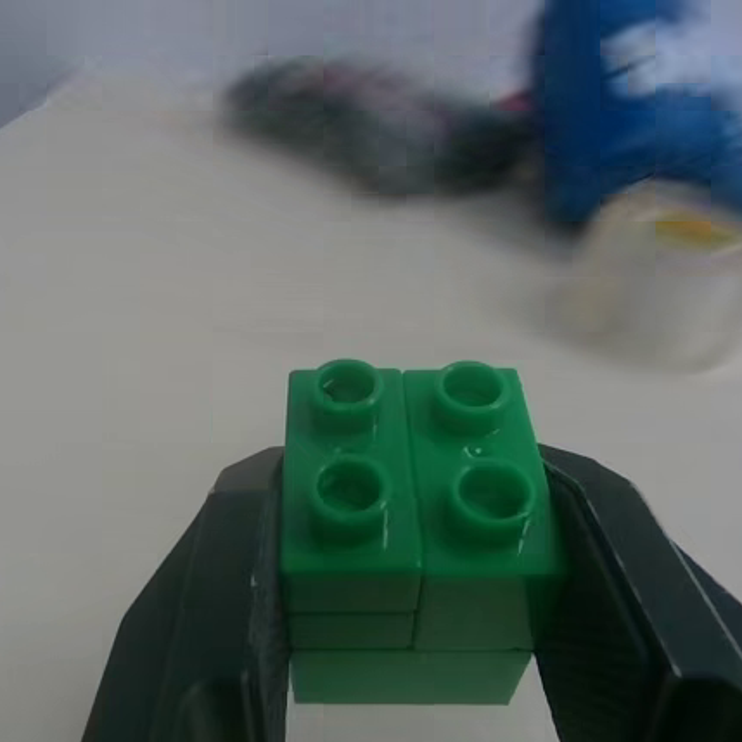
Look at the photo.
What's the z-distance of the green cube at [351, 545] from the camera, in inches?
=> Looks like 2.9 inches.
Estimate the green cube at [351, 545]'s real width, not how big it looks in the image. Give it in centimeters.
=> Somewhere near 1.5 centimeters.
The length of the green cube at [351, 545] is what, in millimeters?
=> Best guess, 30 millimeters.
